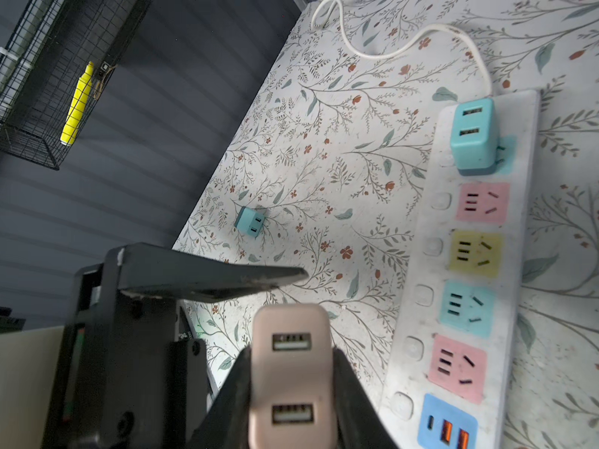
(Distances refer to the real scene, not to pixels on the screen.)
Prompt: Tell me how far it is between the point at [195, 325] and the point at [211, 311].
Response: approx. 50 mm

Prompt: How far is the point at [490, 228] from me, looking through this camera?
Response: approx. 207 mm

Prompt: what's the real distance the point at [490, 228] to the point at [183, 185]
Response: approx. 644 mm

Prompt: distance camera the point at [203, 92]
Response: approx. 594 mm

Prompt: Checking: how far is the point at [183, 185] from my camera right now?
Response: approx. 650 mm

Prompt: What is the depth value of the point at [333, 172]?
Response: approx. 381 mm

Prompt: Which sits in front relative to the camera, the point at [388, 309] or the point at [211, 311]?
Response: the point at [388, 309]

Prompt: Guess how far the point at [195, 325] is from the lens.
Response: approx. 476 mm

